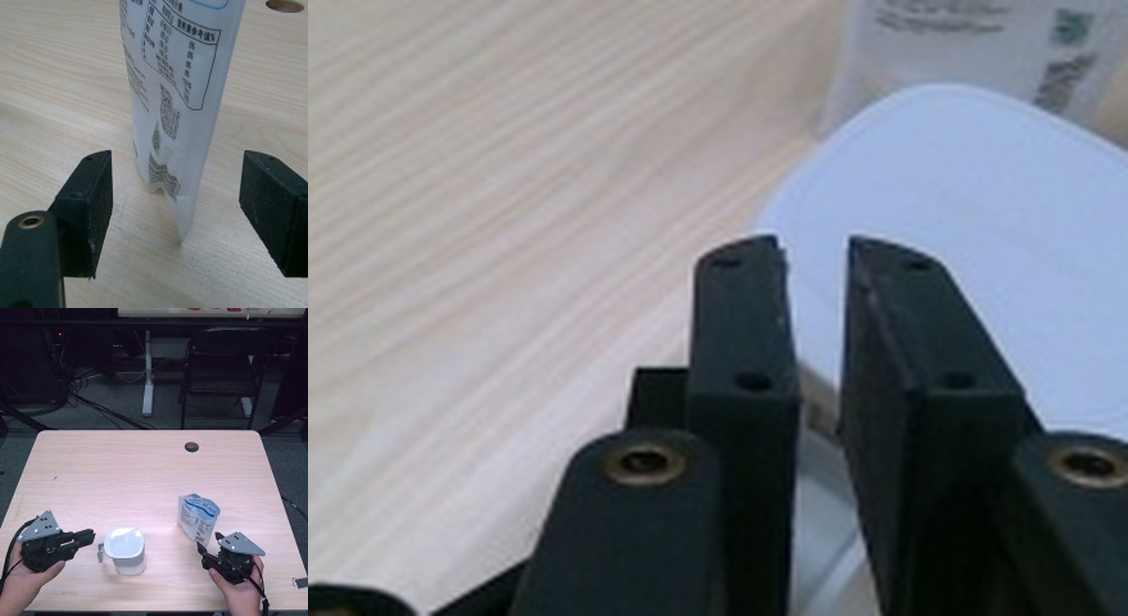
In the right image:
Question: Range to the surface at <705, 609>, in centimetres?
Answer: 6.1 centimetres

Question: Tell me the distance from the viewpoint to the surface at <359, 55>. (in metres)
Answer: 0.364 metres

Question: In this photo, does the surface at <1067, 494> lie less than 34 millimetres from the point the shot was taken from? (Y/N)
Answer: N

